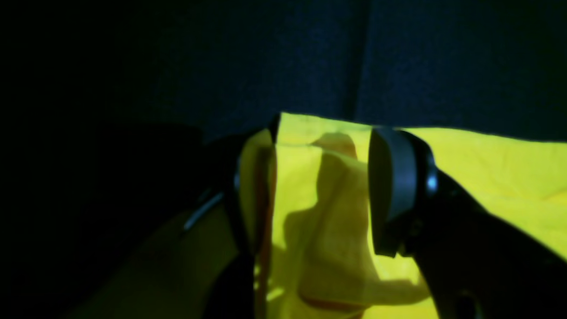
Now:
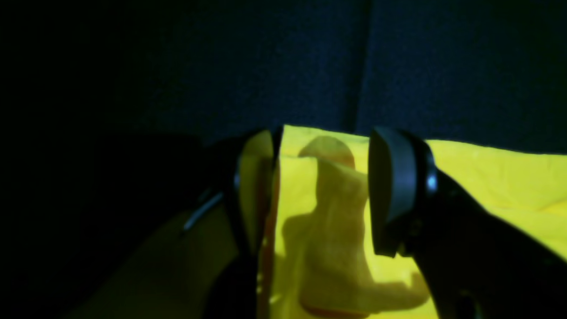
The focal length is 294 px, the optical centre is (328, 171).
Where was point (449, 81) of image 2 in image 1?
[451, 70]
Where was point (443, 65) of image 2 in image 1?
[445, 52]
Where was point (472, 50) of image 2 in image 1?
[475, 37]
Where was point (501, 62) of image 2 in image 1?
[505, 50]
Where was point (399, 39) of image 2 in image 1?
[400, 25]
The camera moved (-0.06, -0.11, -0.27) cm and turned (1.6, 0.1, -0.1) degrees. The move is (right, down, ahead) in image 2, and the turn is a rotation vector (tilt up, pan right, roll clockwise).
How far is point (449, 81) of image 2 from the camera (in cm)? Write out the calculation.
Same point in image 1: (451, 70)
Lens distortion: small
Corrected for the turn = (451, 70) rotated by (-1.6, -0.1, 0.1) degrees = (449, 79)
Parallax in y = 79 − 81 = -2 px, too small to triangulate
Depth ≈ 20.2 cm
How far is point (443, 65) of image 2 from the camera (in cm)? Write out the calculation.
Same point in image 1: (445, 52)
Lens distortion: small
Corrected for the turn = (445, 52) rotated by (-1.6, -0.1, 0.1) degrees = (443, 62)
Parallax in y = 62 − 65 = -3 px, too small to triangulate
Depth ≈ 20.4 cm
